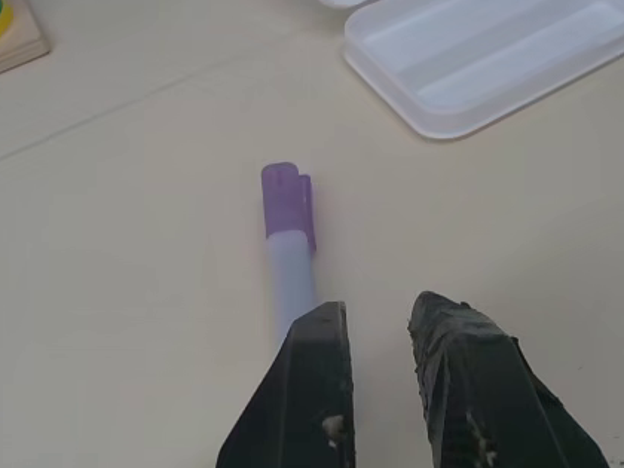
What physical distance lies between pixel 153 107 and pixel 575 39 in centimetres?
21.8

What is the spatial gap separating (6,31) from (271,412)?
35.3cm

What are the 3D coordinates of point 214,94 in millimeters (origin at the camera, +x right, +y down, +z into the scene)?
(-51, -74, 317)

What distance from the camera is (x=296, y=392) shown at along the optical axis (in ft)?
0.23

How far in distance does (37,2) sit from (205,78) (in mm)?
149

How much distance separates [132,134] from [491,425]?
28.0 centimetres

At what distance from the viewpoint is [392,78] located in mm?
279

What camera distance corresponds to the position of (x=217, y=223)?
0.862ft

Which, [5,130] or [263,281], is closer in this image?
[263,281]

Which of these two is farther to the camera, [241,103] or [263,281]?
[241,103]

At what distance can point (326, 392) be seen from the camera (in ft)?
0.23

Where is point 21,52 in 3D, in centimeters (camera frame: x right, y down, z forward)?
(-16.4, -10.3, 34.4)

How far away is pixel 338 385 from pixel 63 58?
1.127ft

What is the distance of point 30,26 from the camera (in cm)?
34.8

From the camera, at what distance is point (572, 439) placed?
6.3 centimetres

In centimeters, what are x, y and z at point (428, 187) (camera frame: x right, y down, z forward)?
(5.2, -2.0, 26.0)

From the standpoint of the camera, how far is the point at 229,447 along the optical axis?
65mm

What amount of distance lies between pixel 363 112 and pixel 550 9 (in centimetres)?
11.0

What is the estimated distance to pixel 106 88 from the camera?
0.34 metres

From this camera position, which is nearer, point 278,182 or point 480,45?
point 278,182

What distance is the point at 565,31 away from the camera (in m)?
0.29
